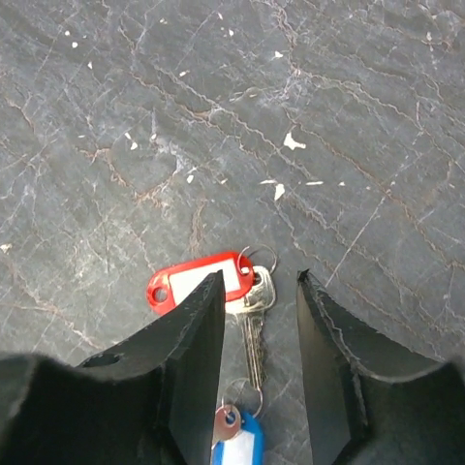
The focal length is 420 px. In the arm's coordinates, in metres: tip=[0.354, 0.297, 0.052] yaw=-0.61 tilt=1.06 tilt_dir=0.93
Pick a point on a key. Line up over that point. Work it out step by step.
Key: pixel (253, 304)
Going straight down, the gripper lands at: (255, 286)
Gap right in the image ≈ -0.001 m
Gap up in the image ≈ -0.009 m
Image right, in the arm's axes = (cos(yaw), sin(yaw)) = (cos(-0.61), sin(-0.61)) = (0.820, -0.573)
Image up, in the arm's axes = (-sin(yaw), cos(yaw)) = (0.573, 0.820)
Move = gap right × image right + gap up × image up = -0.001 × (0.820, -0.573) + (-0.009) × (0.573, 0.820) = (-0.006, -0.007) m
Goal = tip + move = (0.354, 0.297) + (-0.006, -0.007) = (0.348, 0.290) m
Distance to move = √((-0.006)² + (-0.007)²) = 0.009 m
Lined up already (within 0.02 m)? 0.009 < 0.02, so yes
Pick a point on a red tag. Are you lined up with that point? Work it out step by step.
Red tag: pixel (179, 278)
Going straight down, the gripper lands at: (255, 286)
Gap right in the image ≈ -0.034 m
Gap up in the image ≈ 0.003 m
Image right, in the arm's axes = (cos(yaw), sin(yaw)) = (cos(-0.61), sin(-0.61)) = (0.820, -0.573)
Image up, in the arm's axes = (-sin(yaw), cos(yaw)) = (0.573, 0.820)
Move = gap right × image right + gap up × image up = -0.034 × (0.820, -0.573) + 0.003 × (0.573, 0.820) = (-0.026, 0.022) m
Goal = tip + move = (0.354, 0.297) + (-0.026, 0.022) = (0.328, 0.319) m
Distance to move = √((-0.026)² + 0.022²) = 0.034 m
Lined up (within 0.02 m)? 0.034 ≥ 0.02, so no
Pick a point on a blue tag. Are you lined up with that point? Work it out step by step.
Blue tag: pixel (244, 443)
Going straight down, the gripper lands at: (255, 286)
Gap right in the image ≈ -0.005 m
Gap up in the image ≈ -0.067 m
Image right, in the arm's axes = (cos(yaw), sin(yaw)) = (cos(-0.61), sin(-0.61)) = (0.820, -0.573)
Image up, in the arm's axes = (-sin(yaw), cos(yaw)) = (0.573, 0.820)
Move = gap right × image right + gap up × image up = -0.005 × (0.820, -0.573) + (-0.067) × (0.573, 0.820) = (-0.042, -0.052) m
Goal = tip + move = (0.354, 0.297) + (-0.042, -0.052) = (0.312, 0.245) m
Distance to move = √((-0.042)² + (-0.052)²) = 0.067 m
Lined up (within 0.02 m)? 0.067 ≥ 0.02, so no
